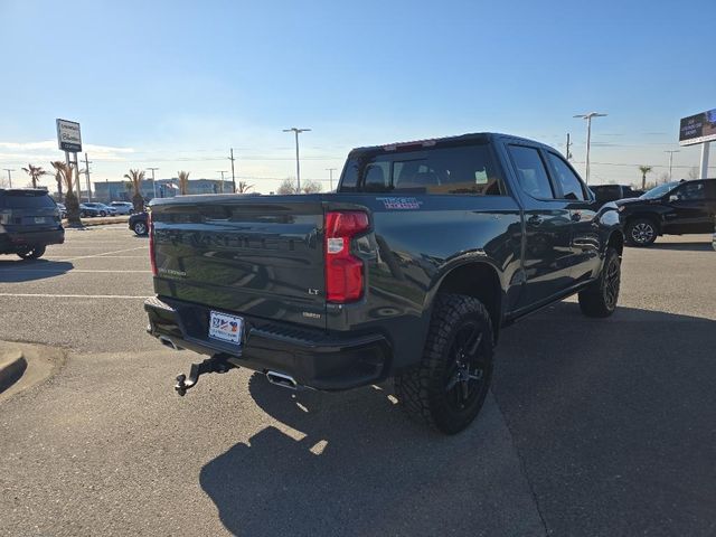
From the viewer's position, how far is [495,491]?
2609 mm

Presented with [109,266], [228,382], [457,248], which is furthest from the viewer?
[109,266]

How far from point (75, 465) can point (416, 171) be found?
11.0 feet

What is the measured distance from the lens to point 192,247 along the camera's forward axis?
315 cm

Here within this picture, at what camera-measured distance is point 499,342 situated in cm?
509

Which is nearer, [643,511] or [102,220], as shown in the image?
[643,511]

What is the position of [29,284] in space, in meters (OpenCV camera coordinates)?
(-5.65, 0.28, 8.63)

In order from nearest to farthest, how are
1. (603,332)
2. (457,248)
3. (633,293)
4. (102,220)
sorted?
(457,248), (603,332), (633,293), (102,220)

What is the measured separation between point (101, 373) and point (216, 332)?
81.0 inches

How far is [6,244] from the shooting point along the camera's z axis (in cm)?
1098

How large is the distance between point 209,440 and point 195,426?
0.76ft

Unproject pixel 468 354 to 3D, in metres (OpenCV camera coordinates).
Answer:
(0.72, 0.56, 3.27)

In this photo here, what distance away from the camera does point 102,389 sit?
403 centimetres

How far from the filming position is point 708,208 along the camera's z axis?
12852 millimetres

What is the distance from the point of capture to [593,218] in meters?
5.25

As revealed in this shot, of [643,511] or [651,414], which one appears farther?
[651,414]

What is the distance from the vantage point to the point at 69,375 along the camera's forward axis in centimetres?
436

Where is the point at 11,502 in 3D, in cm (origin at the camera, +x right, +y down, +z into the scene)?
(-177, 120, 256)

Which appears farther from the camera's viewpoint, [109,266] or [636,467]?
[109,266]

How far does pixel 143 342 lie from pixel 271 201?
11.0 ft

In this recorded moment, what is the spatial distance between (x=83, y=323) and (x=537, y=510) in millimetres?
5464

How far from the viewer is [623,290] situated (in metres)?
7.73

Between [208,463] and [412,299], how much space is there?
153 centimetres
